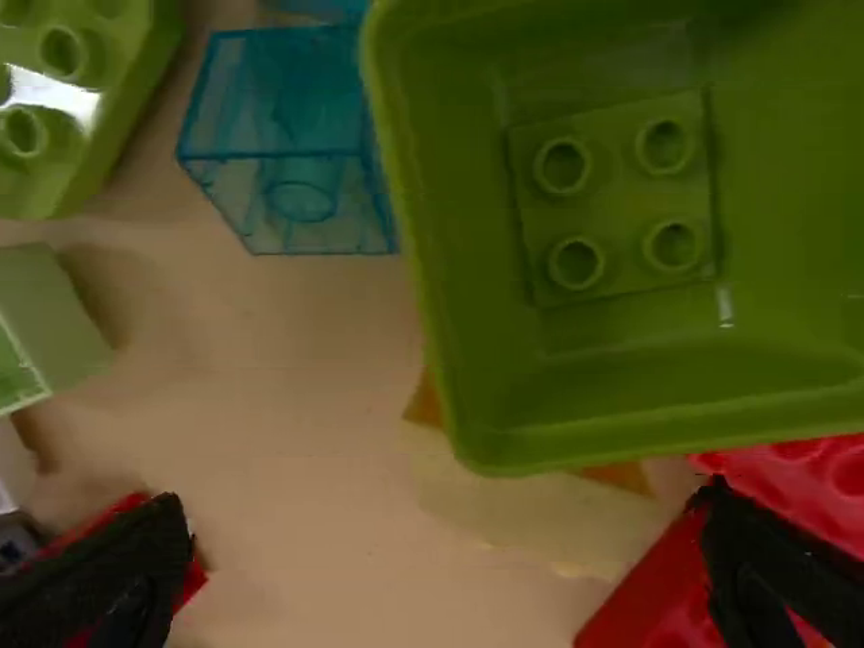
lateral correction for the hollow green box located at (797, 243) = right
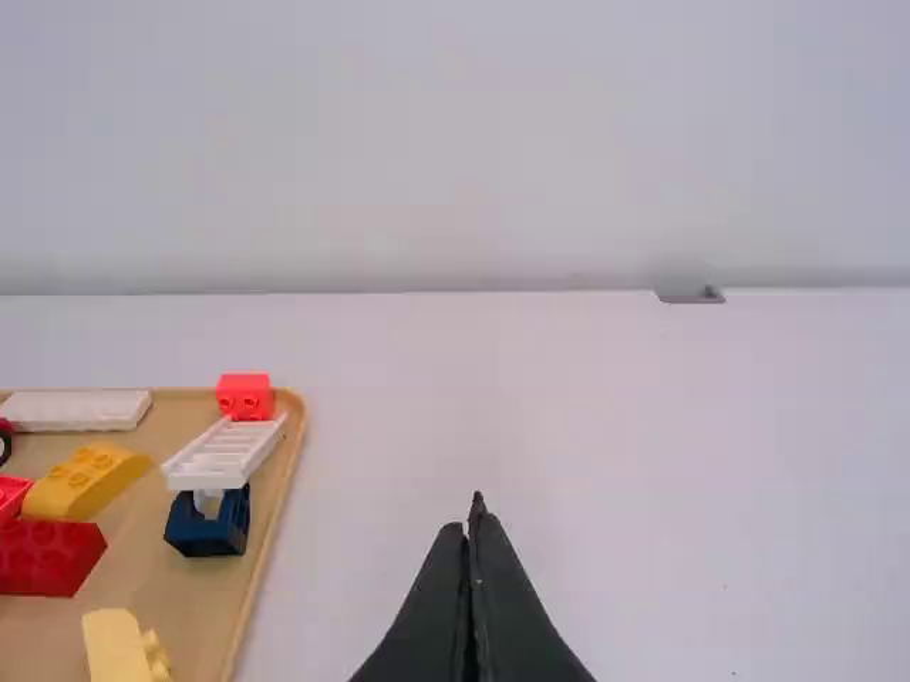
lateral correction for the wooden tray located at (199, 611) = left
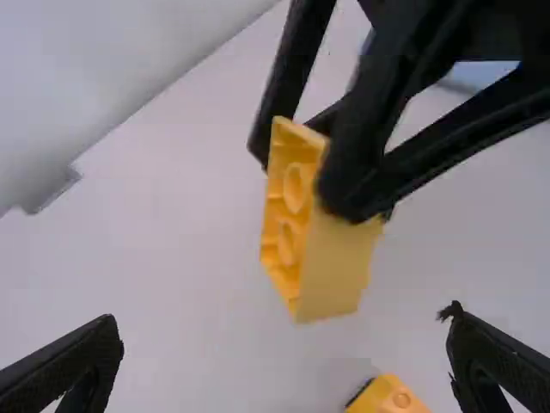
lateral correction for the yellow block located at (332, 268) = right
